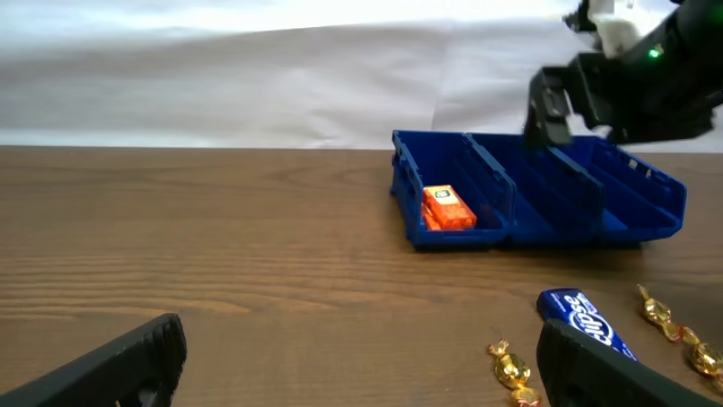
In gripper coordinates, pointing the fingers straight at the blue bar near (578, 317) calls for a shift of 174 mm right and 141 mm down.
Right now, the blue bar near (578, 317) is 279 mm from the gripper tips.
